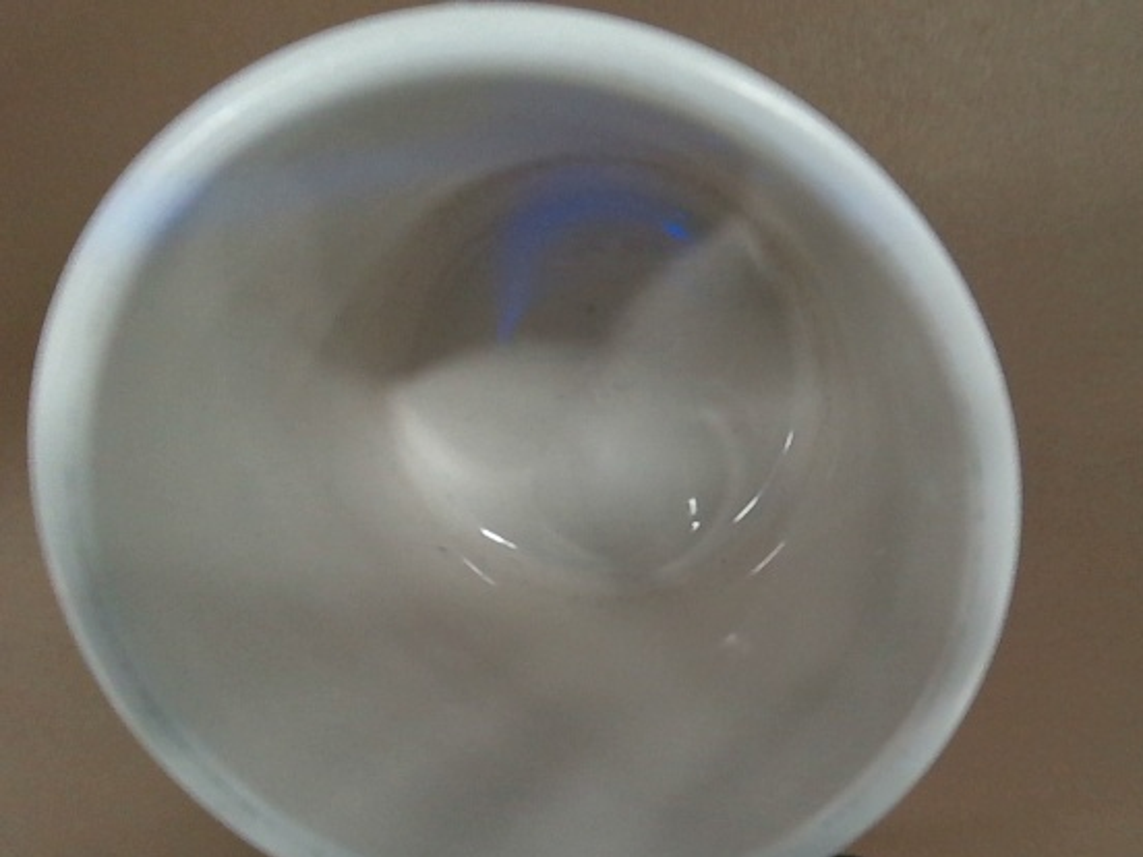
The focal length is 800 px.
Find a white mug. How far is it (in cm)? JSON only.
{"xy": [526, 446], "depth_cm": 16.5}
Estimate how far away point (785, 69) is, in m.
0.167
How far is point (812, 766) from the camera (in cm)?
10.1
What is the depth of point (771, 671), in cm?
12.7
